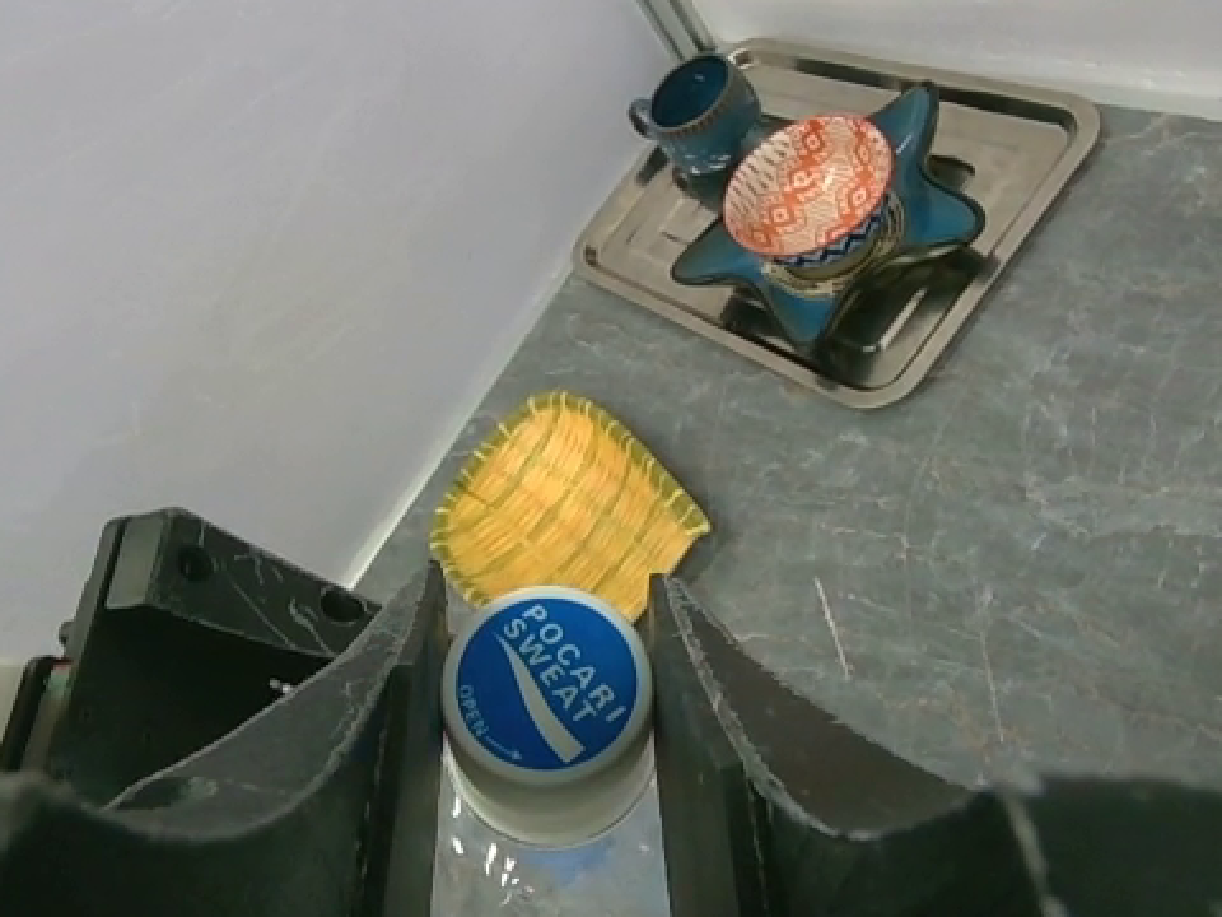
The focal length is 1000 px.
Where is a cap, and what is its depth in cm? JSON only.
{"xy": [546, 691], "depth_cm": 11.6}
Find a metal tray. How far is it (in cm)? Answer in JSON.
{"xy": [1014, 143], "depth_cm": 67.1}
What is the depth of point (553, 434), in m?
0.758
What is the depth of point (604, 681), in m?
0.101
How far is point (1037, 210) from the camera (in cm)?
63.2
